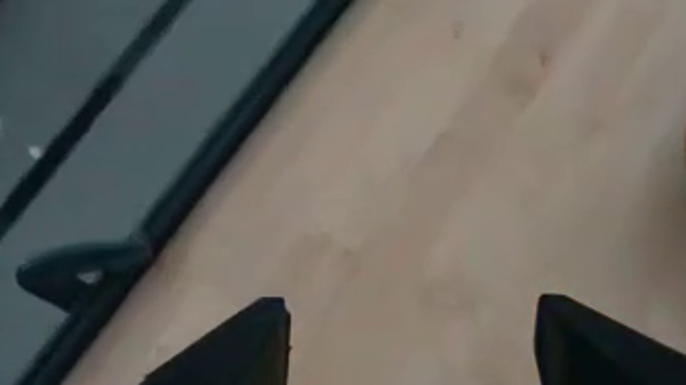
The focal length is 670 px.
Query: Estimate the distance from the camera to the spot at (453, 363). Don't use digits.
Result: Thirty-nine centimetres
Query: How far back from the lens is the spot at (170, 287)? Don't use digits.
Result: Forty-seven centimetres
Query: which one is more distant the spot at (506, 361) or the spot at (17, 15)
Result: The spot at (17, 15)
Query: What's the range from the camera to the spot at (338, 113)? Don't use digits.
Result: Fifty centimetres
